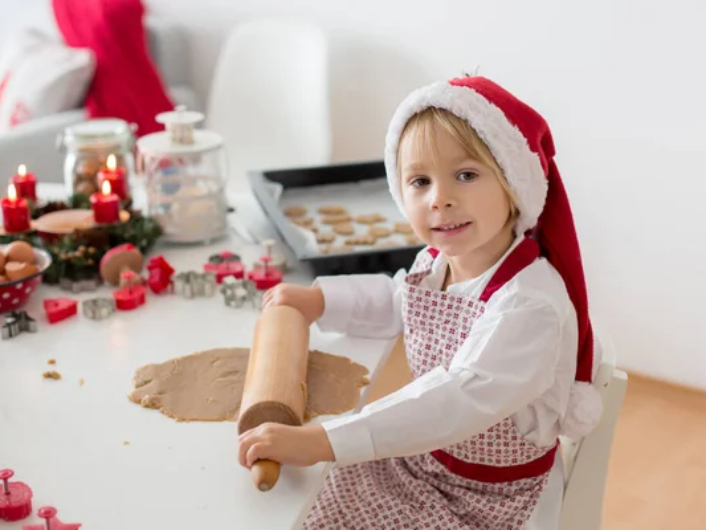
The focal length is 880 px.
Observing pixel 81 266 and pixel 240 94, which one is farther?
pixel 240 94

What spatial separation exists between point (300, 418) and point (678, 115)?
1.74 m

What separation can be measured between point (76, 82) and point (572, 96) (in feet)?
4.99

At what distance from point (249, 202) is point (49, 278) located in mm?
539

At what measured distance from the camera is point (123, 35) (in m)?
2.81

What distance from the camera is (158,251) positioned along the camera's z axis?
5.38 ft

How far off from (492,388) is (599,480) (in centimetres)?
29

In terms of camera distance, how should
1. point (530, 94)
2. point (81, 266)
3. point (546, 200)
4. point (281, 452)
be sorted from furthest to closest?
1. point (530, 94)
2. point (81, 266)
3. point (546, 200)
4. point (281, 452)

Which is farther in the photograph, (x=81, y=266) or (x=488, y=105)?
(x=81, y=266)

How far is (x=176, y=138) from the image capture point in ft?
5.22

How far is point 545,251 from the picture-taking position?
1.15 m

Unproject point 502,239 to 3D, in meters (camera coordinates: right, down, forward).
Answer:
(0.20, -0.03, 1.15)

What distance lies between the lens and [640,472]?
227 cm

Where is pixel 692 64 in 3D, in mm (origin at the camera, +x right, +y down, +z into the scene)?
(894, -529, 2315)

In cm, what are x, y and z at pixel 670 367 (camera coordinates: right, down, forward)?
(95, 31, 262)

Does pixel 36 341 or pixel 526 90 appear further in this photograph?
pixel 526 90

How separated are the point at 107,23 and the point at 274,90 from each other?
0.57 meters

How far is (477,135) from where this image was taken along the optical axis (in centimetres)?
106

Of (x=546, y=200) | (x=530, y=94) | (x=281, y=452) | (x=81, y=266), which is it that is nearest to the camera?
(x=281, y=452)

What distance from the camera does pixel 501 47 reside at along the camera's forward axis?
261 cm

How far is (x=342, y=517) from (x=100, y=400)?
349mm

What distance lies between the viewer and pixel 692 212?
2428mm

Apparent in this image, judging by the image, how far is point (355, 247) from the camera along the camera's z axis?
1646 millimetres
